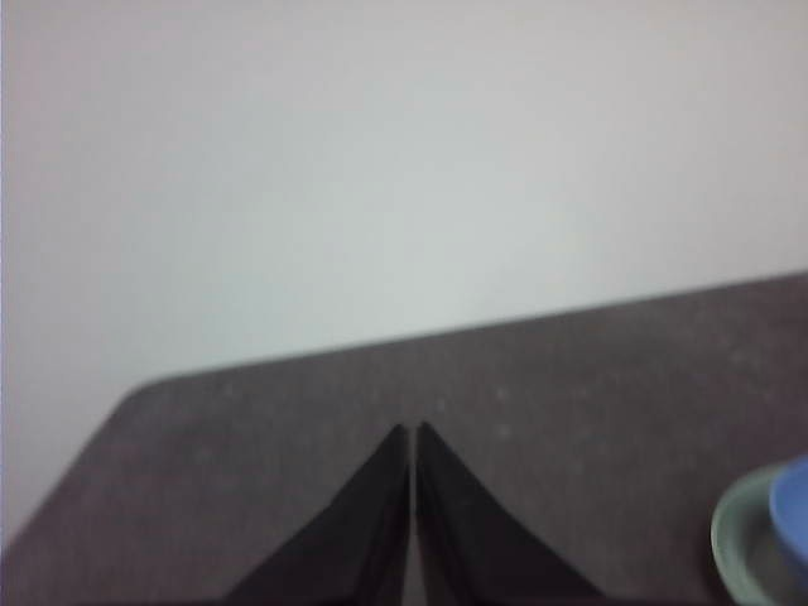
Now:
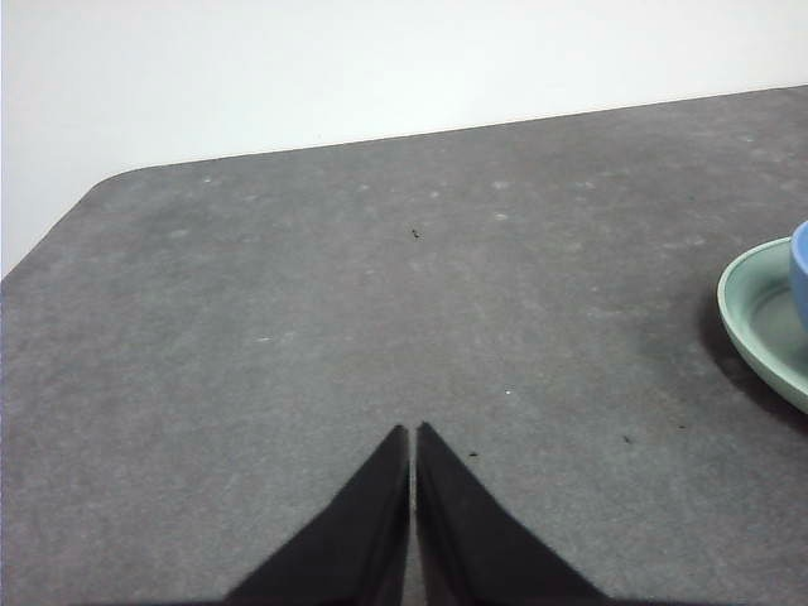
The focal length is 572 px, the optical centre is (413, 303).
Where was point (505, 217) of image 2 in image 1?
[508, 433]
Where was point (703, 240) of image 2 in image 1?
[696, 461]
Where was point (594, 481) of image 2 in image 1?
out of view
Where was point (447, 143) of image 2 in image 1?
[450, 345]
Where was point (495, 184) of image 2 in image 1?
[497, 394]
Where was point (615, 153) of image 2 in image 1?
[605, 357]
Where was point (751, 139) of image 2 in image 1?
[730, 341]
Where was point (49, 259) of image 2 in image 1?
[79, 487]
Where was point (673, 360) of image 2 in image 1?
out of view
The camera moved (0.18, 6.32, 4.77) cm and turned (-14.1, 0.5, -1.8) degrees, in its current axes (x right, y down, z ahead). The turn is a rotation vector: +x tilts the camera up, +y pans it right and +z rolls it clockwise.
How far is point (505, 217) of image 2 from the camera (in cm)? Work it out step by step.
Same point in image 1: (508, 433)
Lens distortion: small
Without the rotation = (508, 433) rotated by (14.1, -0.5, 1.8) degrees = (499, 293)
Parallax in y = 293 - 217 = 76 px
Pixels from centre = 293 - 303 = -10 px
Depth = (focal length × move down - pixels from centre × move ahead) / parallax = (572 × 6.32 - (-10) × 4.77) / 76 = (3615.04 - (-47.7)) / 76 = 3662.74 / 76 = 48.2 cm
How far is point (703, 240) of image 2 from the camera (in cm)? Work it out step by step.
Same point in image 1: (696, 461)
Lens distortion: small
Without the rotation = (696, 461) rotated by (14.1, -0.5, 1.8) degrees = (677, 324)
Parallax in y = 324 - 240 = 84 px
Pixels from centre = 324 - 303 = 21 px
Depth = (focal length × move down - pixels from centre × move ahead) / parallax = (572 × 6.32 - 21 × 4.77) / 84 = (3615.04 - 100.17) / 84 = 3514.87 / 84 = 41.8 cm
